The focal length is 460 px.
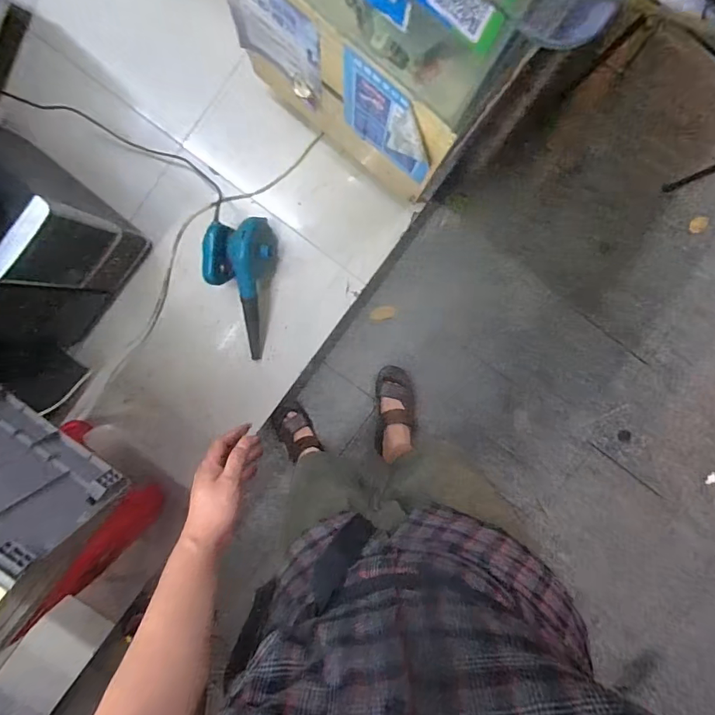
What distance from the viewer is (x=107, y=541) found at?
1293mm

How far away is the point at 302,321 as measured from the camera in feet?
4.127

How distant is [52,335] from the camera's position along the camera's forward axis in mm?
1091

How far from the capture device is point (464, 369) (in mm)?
1439

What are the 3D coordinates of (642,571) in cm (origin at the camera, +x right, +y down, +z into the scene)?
(91.3, 68.4, 147.6)

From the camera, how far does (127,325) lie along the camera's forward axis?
4.035 ft

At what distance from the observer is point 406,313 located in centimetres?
138.5

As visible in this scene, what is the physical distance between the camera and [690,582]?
4.721 ft

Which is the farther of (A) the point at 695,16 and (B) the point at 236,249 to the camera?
(B) the point at 236,249

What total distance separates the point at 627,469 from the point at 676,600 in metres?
0.432

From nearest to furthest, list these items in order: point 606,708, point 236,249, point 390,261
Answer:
point 606,708 → point 236,249 → point 390,261

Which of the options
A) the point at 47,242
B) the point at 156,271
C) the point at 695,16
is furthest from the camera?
the point at 156,271

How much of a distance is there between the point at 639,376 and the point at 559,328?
286 millimetres

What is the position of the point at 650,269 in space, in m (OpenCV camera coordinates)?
(0.889, -0.268, 1.397)

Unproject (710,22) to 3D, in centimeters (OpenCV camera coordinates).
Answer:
(58.6, -55.7, 76.6)

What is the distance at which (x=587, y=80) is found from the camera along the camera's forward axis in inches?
48.81

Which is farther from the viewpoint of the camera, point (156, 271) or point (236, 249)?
point (156, 271)

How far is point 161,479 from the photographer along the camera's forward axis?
1354 millimetres

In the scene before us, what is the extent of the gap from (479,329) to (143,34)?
1.229 metres

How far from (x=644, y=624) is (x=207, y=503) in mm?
1568

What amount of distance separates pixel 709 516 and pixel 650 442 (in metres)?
0.288

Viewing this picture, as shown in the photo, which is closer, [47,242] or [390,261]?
[47,242]

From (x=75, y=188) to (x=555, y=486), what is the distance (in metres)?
1.637
